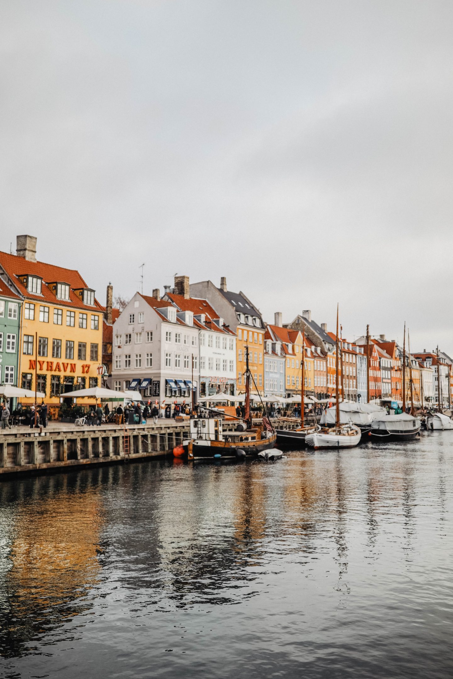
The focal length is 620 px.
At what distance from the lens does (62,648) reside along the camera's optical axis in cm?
1093

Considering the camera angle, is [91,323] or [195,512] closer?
[195,512]

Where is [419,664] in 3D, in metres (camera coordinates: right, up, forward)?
(3.22, -5.41, 10.27)

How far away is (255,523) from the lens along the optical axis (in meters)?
21.1

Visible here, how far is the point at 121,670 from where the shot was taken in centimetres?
1012

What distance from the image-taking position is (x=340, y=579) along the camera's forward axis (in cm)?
1475

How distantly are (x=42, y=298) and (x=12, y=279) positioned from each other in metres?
3.02

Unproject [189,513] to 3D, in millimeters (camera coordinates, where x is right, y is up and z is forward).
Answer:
(-1360, -6462, 22891)

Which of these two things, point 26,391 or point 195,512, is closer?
point 195,512

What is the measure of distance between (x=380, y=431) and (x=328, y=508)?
46608mm

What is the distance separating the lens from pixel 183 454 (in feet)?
147

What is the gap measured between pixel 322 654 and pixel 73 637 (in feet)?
14.8

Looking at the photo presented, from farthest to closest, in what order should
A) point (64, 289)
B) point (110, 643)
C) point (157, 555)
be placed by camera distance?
point (64, 289) → point (157, 555) → point (110, 643)

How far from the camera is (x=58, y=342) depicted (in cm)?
5609

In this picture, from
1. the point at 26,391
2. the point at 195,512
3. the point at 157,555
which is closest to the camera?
the point at 157,555

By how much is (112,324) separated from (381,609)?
6351 cm

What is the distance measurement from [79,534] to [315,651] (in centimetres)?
1038

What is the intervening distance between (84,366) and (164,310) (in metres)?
13.2

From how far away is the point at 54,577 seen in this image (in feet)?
48.5

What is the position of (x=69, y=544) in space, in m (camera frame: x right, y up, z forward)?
(-4.52, -5.92, 17.75)

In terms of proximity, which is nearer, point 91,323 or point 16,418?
point 16,418

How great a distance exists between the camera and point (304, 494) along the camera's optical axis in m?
28.0

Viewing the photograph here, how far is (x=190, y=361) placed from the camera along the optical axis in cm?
7250
